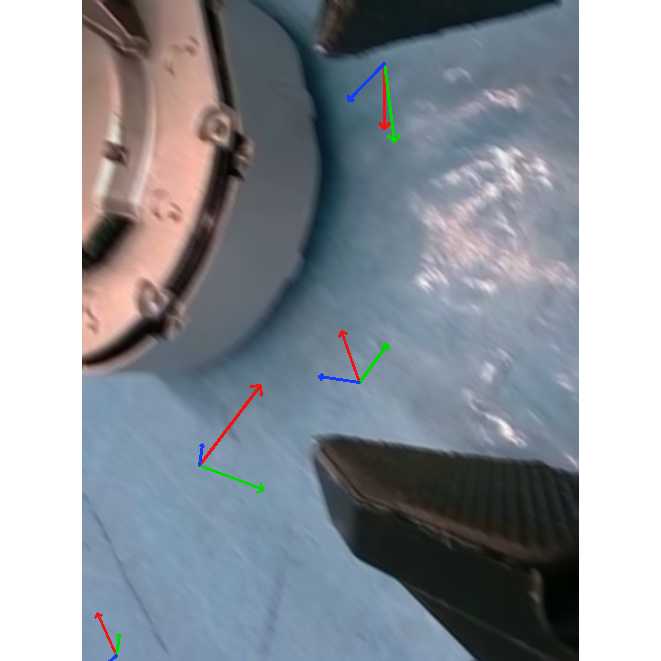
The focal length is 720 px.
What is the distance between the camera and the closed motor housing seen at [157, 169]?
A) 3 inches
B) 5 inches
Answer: B)
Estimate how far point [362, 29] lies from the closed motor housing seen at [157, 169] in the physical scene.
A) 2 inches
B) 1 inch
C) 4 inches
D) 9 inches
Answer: A)
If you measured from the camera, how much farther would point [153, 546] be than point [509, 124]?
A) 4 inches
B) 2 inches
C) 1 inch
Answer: B)
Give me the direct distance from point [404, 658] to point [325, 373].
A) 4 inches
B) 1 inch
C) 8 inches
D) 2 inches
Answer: D)
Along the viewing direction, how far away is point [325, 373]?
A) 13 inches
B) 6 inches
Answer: B)
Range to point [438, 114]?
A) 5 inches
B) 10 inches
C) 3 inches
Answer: A)
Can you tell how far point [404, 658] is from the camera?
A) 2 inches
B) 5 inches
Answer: B)
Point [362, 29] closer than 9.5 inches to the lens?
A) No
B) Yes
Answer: B)
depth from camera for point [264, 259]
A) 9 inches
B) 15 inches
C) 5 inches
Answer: C)
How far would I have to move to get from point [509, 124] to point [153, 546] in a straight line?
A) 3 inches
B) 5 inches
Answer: B)
